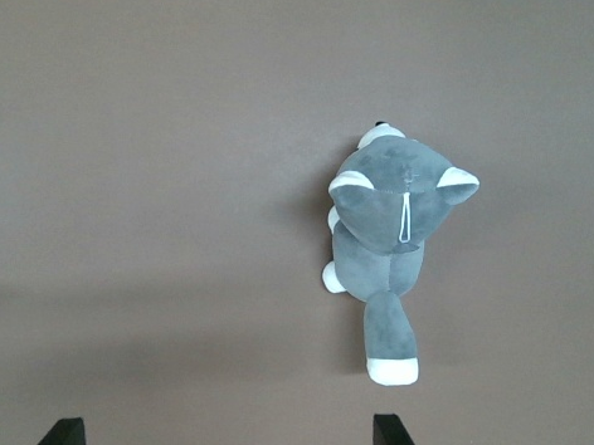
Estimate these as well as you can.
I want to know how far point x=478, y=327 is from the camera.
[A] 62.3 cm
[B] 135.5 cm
A

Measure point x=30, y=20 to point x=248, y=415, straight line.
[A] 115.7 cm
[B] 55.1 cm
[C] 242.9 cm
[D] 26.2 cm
B

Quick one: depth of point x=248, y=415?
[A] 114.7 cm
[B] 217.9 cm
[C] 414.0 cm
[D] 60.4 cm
D

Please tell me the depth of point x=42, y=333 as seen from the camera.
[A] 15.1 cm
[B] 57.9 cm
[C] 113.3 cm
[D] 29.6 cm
B

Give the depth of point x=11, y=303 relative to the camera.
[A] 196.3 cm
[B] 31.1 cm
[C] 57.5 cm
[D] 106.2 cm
C

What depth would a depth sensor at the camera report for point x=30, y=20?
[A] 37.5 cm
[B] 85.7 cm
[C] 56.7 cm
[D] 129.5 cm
C

